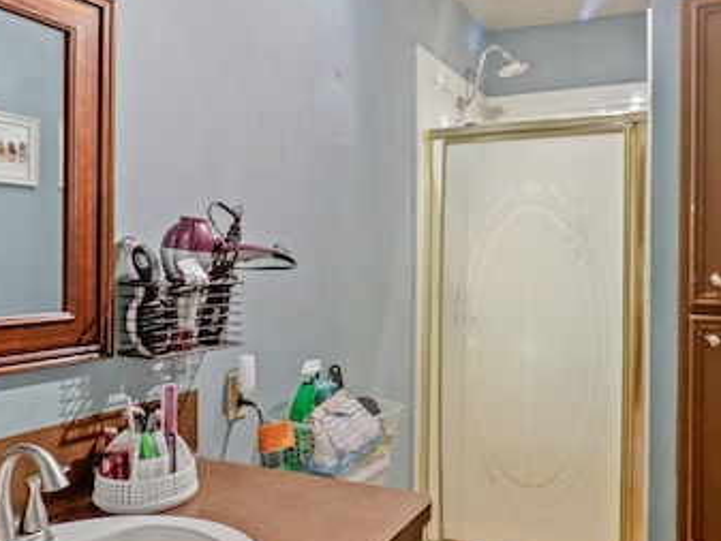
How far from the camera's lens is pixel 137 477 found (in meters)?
1.15

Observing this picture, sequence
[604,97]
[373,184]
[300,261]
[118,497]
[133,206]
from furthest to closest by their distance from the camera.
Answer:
1. [604,97]
2. [373,184]
3. [300,261]
4. [133,206]
5. [118,497]

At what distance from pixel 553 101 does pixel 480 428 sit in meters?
1.62

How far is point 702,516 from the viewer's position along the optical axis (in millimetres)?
1989

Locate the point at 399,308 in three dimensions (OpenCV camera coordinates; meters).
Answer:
(0.15, 0.14, 2.46)

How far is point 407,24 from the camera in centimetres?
251

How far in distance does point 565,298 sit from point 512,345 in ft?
0.89

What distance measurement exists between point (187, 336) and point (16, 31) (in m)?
0.59

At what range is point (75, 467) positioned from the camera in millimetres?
1221

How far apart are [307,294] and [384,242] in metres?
0.52

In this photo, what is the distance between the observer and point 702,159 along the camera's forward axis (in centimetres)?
201

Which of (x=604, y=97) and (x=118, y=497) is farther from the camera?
(x=604, y=97)

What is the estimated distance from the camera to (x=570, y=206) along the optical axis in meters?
2.42

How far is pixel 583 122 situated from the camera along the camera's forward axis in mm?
2378

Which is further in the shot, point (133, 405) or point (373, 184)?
point (373, 184)

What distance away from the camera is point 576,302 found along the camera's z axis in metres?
2.40

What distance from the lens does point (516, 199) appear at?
8.27 feet

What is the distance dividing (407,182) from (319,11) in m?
0.73

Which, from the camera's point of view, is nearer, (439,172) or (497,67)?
(439,172)

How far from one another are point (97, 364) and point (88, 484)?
0.21m

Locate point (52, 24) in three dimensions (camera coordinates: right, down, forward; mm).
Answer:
(-513, -413, 1214)

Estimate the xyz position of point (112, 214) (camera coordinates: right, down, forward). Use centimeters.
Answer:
(-45, -10, 131)

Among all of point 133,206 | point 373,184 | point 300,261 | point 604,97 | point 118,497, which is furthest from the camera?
point 604,97
